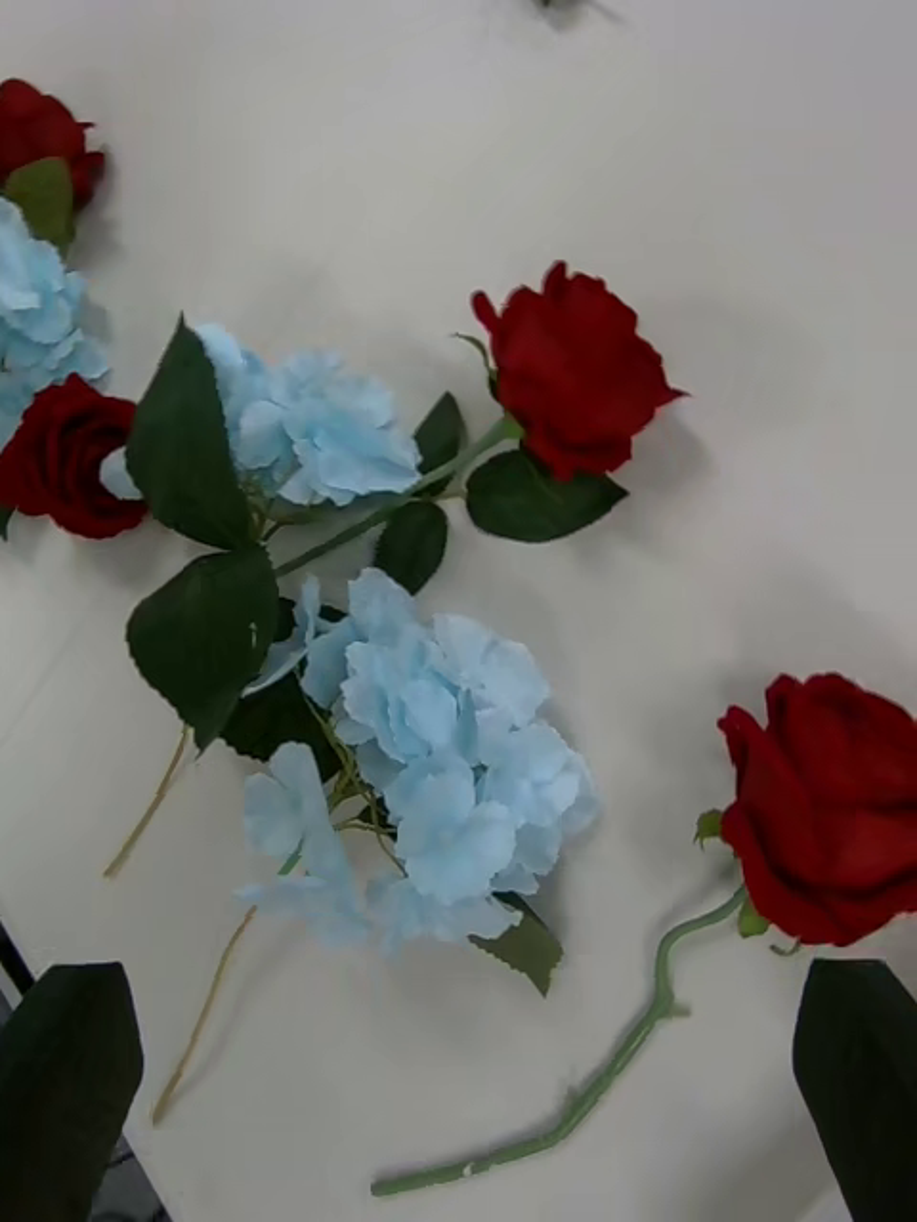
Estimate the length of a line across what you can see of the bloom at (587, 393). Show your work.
Physical size ≈ 8.0 cm
Opposite edges: (525, 286), (626, 459)
Size in pixels = sqrt((626 - 525)^2 + (459 - 286)^2) = 200 px
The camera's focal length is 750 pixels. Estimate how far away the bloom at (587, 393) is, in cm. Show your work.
Distance = focal length * physical size / size in pixels = 750 * 8.0 / 200 = 30.0 cm
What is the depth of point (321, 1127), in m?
0.35
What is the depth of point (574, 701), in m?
0.33
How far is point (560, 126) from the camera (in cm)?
37.5
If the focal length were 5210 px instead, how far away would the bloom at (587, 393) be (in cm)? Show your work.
Distance = focal length * physical size / size in pixels = 5210 * 8.0 / 200 = 208.4 cm
